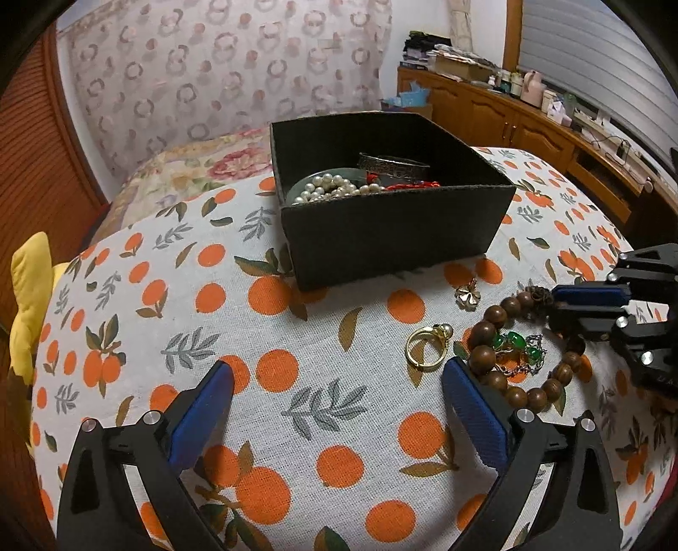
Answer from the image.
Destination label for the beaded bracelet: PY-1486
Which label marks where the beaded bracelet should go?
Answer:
The beaded bracelet should go to the place labelled PY-1486.
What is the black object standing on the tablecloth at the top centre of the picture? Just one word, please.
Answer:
Box
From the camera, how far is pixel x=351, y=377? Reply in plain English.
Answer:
Maybe 4.5 inches.
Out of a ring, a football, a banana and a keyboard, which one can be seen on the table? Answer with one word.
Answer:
Ring
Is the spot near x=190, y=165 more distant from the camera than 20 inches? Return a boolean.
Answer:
true
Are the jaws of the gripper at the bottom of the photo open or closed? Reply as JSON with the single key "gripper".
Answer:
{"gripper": "open"}
